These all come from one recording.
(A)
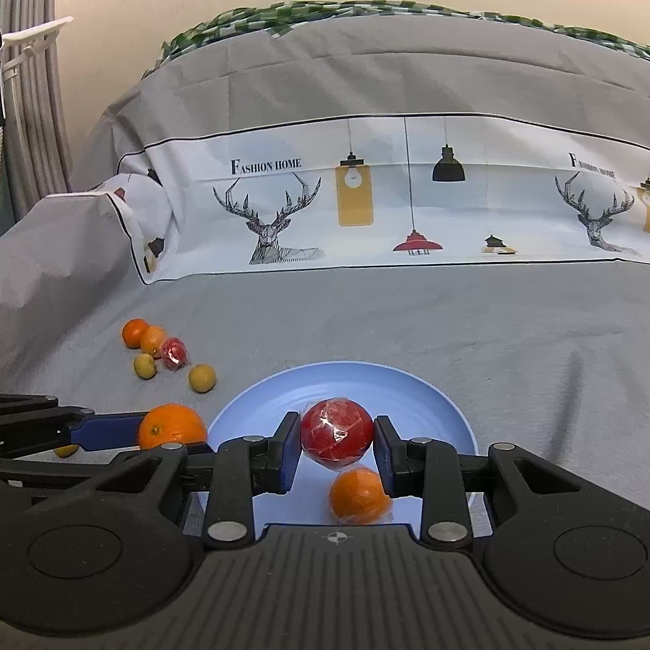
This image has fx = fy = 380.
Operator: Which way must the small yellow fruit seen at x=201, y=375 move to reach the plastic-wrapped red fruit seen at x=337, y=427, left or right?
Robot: right
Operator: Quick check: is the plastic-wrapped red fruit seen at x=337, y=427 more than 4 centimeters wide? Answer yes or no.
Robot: No
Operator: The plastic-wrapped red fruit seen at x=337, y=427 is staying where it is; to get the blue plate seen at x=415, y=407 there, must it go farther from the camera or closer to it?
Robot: closer
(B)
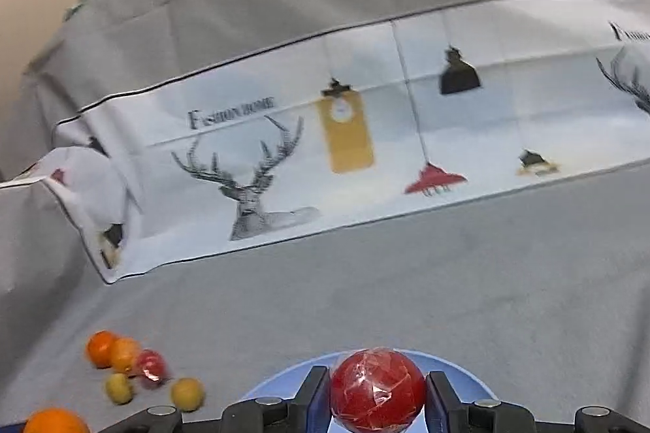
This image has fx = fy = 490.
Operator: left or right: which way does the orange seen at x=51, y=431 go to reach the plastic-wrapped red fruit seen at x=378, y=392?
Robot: right
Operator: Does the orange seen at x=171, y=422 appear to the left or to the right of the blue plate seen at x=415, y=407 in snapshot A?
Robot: left
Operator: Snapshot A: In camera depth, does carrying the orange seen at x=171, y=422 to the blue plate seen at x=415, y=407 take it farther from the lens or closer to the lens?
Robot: farther
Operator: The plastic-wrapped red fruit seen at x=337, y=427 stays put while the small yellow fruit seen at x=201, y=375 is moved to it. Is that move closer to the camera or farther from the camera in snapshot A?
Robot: closer
